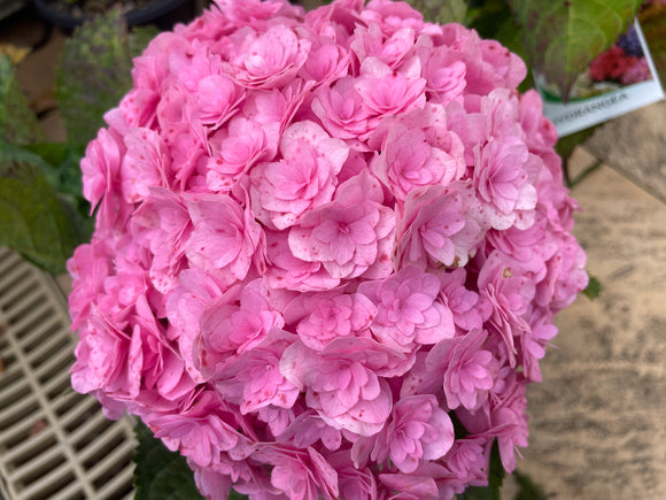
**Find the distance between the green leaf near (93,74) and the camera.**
Somewhere near 52.7 centimeters.

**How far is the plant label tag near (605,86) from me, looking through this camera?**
53.7 centimeters, roughly.

